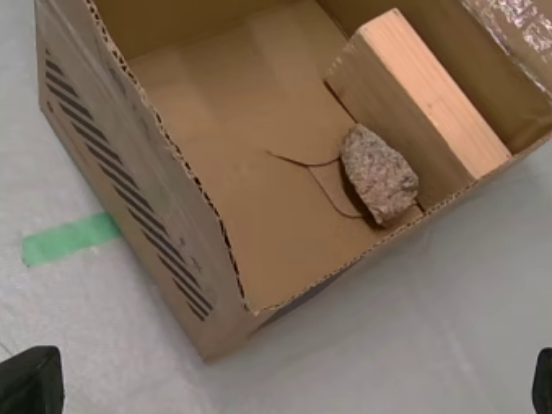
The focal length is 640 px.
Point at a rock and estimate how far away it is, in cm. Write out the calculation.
Pixel: (381, 175)
Endpoints: (347, 133), (404, 209)
Size in the image = √((404 - 347)² + (209 - 133)²) = 95 px
Real size ≈ 6.6 cm
Depth = focal length × real size / size in the image = 640 × 6.6 / 95 = 44.5 cm
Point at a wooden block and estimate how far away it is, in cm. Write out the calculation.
Pixel: (393, 85)
Endpoints: (353, 35), (468, 183)
Size in the image = √((468 - 353)² + (183 - 35)²) = 187 px
Real size ≈ 12.3 cm
Depth = focal length × real size / size in the image = 640 × 12.3 / 187 = 42.1 cm
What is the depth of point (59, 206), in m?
0.40
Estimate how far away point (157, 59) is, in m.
0.45
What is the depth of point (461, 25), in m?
0.41
